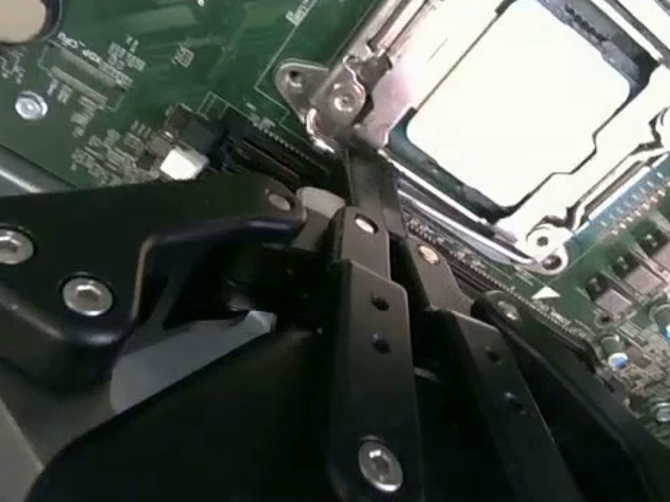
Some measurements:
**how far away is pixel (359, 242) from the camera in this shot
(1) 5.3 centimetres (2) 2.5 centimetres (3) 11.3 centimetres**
3

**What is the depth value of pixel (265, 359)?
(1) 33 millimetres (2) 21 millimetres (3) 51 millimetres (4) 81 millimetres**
4

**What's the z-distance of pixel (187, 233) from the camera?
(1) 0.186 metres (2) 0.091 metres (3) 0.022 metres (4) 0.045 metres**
2

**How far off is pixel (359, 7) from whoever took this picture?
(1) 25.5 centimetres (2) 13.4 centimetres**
2

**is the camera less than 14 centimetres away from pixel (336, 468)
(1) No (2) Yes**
2

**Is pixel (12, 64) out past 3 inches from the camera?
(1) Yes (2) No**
1

